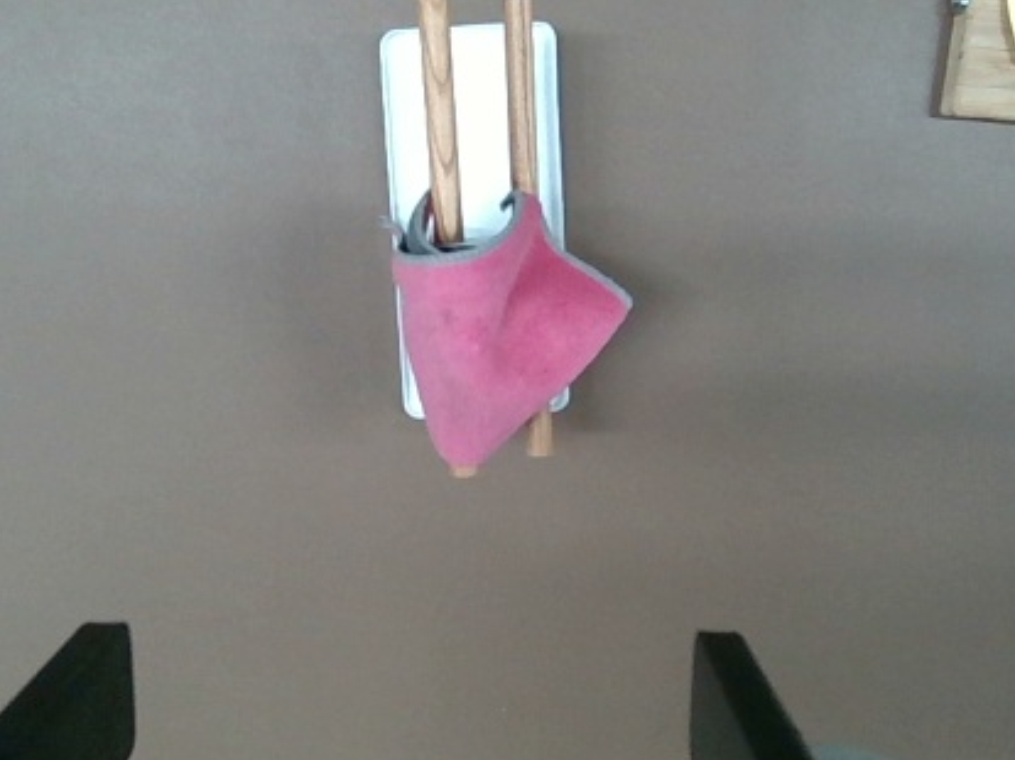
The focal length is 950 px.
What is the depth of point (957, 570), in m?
0.64
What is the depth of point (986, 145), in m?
0.59
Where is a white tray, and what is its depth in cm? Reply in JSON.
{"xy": [476, 42], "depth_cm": 56.1}
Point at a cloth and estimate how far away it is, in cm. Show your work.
Pixel: (508, 315)
Edge pixels: (400, 234), (554, 395)
Apparent span = √((554 − 400)² + (395 − 234)²) = 223 px
True span ≈ 11.3 cm
Depth = focal length × true span / apparent span = 950 × 11.3 / 223 = 48.1 cm
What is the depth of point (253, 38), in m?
0.58
